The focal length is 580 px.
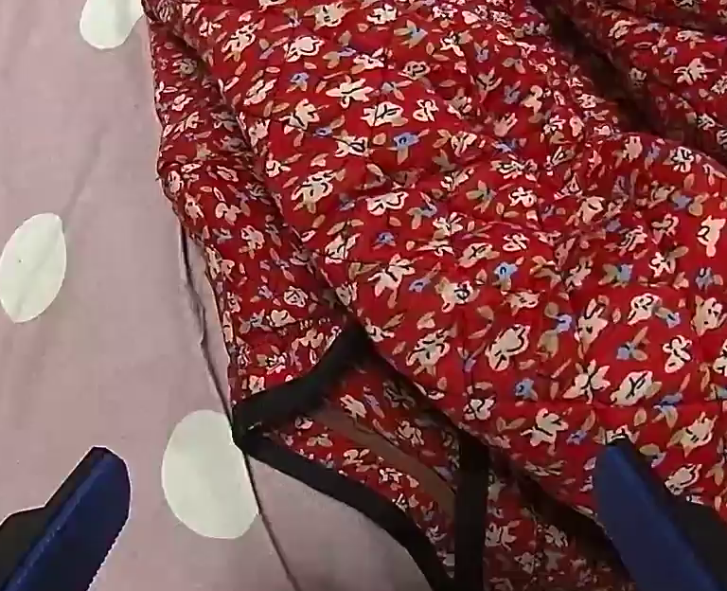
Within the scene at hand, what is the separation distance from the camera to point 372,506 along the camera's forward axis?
0.269 meters

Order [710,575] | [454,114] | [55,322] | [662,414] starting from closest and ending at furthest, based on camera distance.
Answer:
[710,575], [662,414], [454,114], [55,322]

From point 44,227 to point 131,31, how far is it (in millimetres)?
139

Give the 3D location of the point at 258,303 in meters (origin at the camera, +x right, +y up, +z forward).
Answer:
(-0.048, -0.004, 0.262)

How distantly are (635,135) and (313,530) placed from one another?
0.775ft

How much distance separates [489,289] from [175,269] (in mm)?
183

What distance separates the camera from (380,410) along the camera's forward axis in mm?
275

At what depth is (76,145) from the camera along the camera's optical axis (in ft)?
1.065

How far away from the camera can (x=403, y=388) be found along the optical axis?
0.276 metres

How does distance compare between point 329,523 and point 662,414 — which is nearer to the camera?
point 662,414

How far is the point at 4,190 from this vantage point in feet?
1.080

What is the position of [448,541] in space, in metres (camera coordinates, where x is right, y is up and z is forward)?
(0.042, -0.121, 0.267)

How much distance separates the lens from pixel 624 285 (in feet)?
0.566

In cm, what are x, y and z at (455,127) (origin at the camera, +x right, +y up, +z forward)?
(3.6, 6.5, 21.9)

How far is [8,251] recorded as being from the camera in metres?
0.323

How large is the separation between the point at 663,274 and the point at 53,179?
1.102ft

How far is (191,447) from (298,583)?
0.091m

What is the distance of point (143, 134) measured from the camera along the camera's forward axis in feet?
1.041

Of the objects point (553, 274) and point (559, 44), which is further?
point (559, 44)

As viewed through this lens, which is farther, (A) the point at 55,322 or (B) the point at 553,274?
(A) the point at 55,322

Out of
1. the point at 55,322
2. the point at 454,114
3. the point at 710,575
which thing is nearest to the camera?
the point at 710,575

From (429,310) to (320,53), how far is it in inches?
4.14

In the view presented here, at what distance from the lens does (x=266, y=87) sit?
0.208 meters
